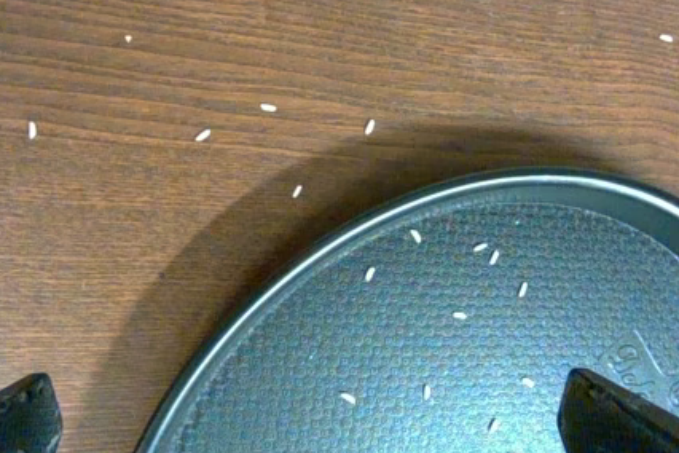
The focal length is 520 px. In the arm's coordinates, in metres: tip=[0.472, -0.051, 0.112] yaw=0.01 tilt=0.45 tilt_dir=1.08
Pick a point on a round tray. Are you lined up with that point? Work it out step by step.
Round tray: pixel (370, 389)
Where the gripper would land: (244, 280)
Error right in the picture ≈ 0.055 m
Error up in the picture ≈ -0.050 m
Picture right, in the arm's axes = (cos(yaw), sin(yaw)) = (cos(0.01), sin(0.01)) = (1.000, 0.010)
Picture up, in the arm's axes = (-sin(yaw), cos(yaw)) = (-0.010, 1.000)
Move = error right × picture right + error up × picture up = 0.055 × (1.000, 0.010) + (-0.050) × (-0.010, 1.000) = (0.056, -0.049) m
Target = tip + move = (0.472, -0.051) + (0.056, -0.049) = (0.528, -0.100) m
Distance to move = √(0.056² + (-0.049)²) = 0.074 m
Lined up (within 0.02 m)? 0.074 ≥ 0.02, so no
